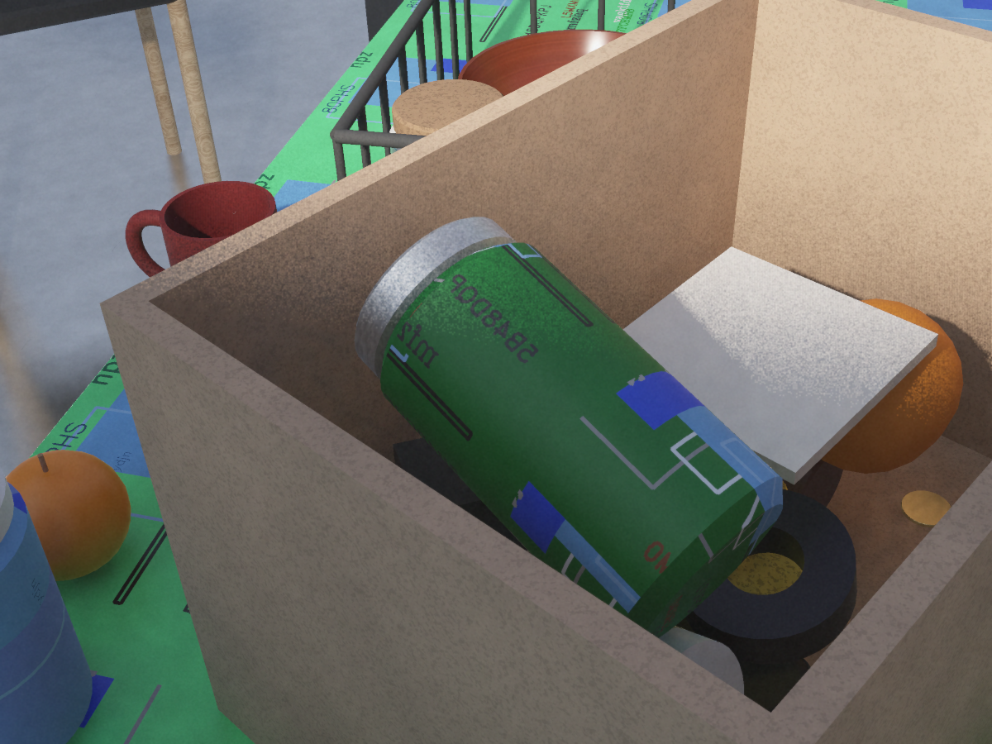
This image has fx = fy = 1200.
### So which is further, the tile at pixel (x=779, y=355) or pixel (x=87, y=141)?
pixel (x=87, y=141)

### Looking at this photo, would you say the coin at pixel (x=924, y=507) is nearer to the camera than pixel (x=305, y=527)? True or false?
false

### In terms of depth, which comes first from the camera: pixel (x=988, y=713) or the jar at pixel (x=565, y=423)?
jar at pixel (x=565, y=423)

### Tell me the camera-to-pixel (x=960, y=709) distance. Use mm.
388

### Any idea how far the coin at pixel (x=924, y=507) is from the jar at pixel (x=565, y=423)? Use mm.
316

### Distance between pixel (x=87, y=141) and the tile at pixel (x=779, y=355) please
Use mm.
2080

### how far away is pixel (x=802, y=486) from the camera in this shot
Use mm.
570

